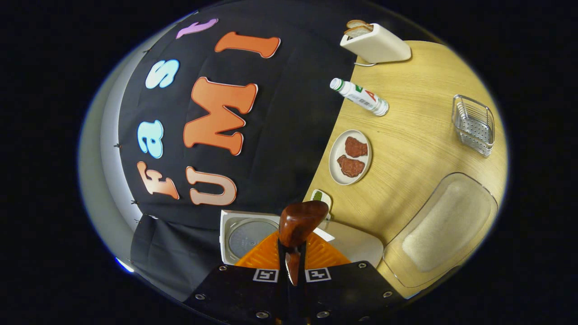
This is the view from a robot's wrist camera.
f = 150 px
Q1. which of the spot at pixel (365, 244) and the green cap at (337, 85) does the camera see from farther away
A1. The green cap at (337, 85) is further away.

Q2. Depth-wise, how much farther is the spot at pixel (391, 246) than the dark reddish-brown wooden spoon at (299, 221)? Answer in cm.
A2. The spot at pixel (391, 246) is 16.6 centimeters farther back.

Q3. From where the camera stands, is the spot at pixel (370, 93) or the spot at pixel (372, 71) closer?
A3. That's the spot at pixel (370, 93).

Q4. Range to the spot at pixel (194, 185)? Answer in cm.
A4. I'd say 68.4 centimeters.

